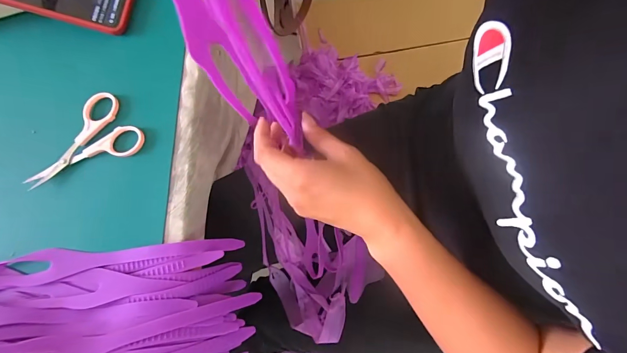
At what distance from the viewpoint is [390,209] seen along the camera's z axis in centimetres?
26.1

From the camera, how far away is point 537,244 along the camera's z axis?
22.3cm

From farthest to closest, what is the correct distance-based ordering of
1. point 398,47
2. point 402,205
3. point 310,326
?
1. point 398,47
2. point 310,326
3. point 402,205

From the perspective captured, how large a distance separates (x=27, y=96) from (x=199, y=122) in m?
0.169

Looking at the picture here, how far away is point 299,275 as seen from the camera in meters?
0.502

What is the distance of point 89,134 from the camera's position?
31.2cm

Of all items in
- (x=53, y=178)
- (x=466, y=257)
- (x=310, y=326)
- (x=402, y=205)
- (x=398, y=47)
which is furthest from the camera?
(x=398, y=47)

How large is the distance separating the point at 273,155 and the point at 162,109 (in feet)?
0.455

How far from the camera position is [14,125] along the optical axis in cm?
31.4

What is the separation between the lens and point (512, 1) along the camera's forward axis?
213 mm

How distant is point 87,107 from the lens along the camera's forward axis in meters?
0.315

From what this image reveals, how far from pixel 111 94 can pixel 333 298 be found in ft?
1.228

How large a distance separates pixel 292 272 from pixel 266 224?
0.364ft

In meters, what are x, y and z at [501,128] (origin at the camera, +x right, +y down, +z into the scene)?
(0.137, -0.035, 0.235)

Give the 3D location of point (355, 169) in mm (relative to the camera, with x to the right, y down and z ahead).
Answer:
(35, -5, 267)

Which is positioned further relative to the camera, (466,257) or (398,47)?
(398,47)

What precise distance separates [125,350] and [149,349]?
0.056 feet

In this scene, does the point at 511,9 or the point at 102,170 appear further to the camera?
the point at 102,170

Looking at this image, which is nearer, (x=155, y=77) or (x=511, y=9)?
(x=511, y=9)

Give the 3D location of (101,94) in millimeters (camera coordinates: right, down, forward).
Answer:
(-208, -80, 319)

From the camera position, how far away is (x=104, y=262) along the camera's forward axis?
0.964ft

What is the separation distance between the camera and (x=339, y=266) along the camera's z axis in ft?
1.591

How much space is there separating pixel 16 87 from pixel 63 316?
0.224m
